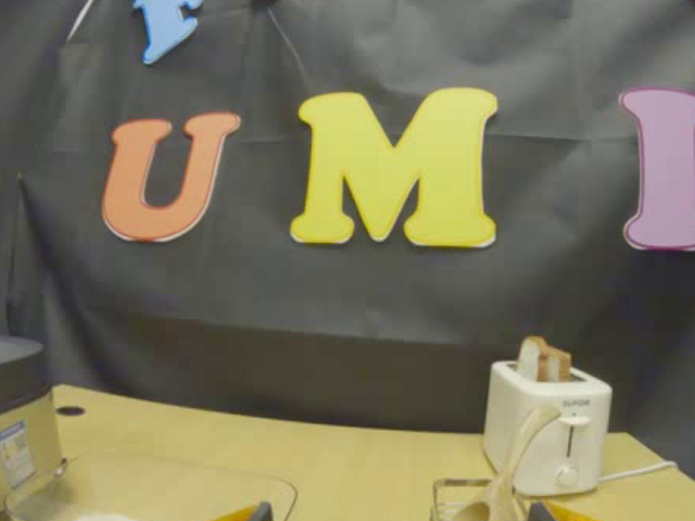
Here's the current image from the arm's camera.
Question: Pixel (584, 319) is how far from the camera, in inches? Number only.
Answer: 29.5

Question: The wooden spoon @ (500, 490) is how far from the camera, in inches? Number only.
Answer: 15.1

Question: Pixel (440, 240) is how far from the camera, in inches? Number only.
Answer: 32.2

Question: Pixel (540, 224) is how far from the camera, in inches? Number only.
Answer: 30.3

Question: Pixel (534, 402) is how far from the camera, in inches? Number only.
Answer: 21.1

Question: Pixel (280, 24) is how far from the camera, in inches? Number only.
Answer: 38.7

